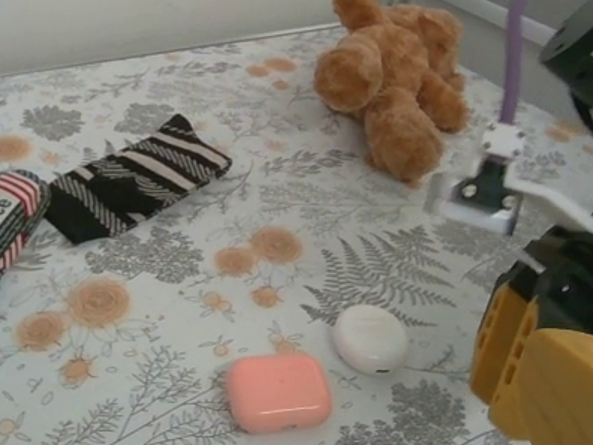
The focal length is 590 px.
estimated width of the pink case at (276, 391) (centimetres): 4
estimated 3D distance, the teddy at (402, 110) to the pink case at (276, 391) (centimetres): 32
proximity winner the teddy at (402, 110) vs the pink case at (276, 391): pink case
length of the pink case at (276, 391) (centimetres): 6
